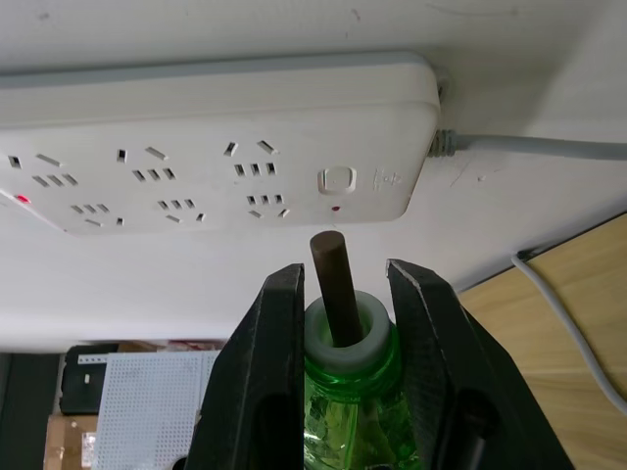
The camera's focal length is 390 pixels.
Is point [203, 141] farther from the camera than point [474, 288], or is it the other way around? Reply in plain English.
Point [474, 288], by depth.
What's farther from the viewpoint: point [610, 321] or point [267, 292]? Reply in plain English.
Point [610, 321] is more distant.
Find the depth of point [405, 448]. No need to be exact. Reply in plain English.
It's about 85 mm away.
Point [405, 448] and point [267, 292]: distance? No need to be exact. Reply in plain English.
I get 46 mm.
